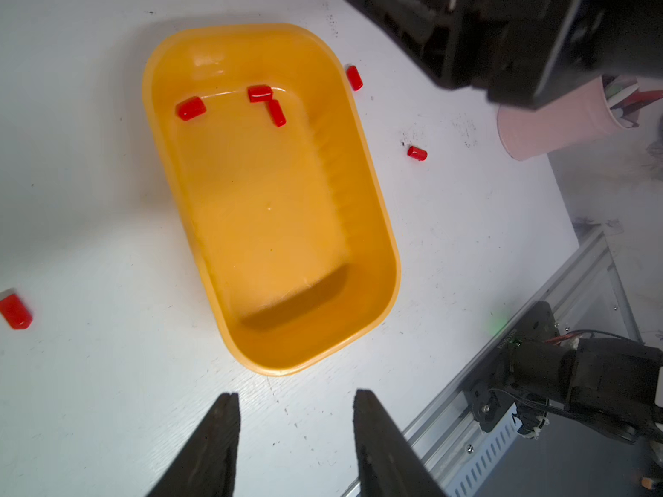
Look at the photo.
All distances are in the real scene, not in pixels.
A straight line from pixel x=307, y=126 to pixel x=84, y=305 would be 24.8 centimetres long.
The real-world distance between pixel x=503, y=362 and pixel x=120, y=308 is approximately 44.7 centimetres.
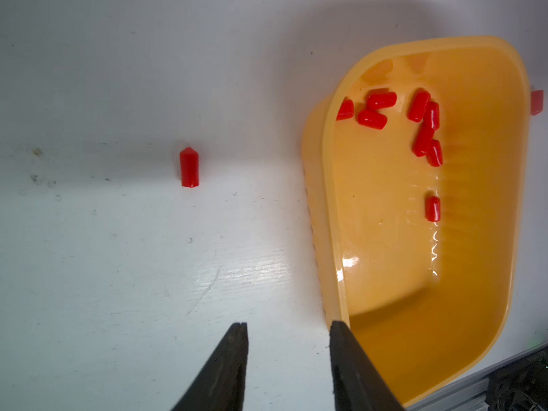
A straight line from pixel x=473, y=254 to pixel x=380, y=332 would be 11.5 centimetres long.
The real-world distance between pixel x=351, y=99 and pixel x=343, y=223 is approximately 9.7 centimetres.
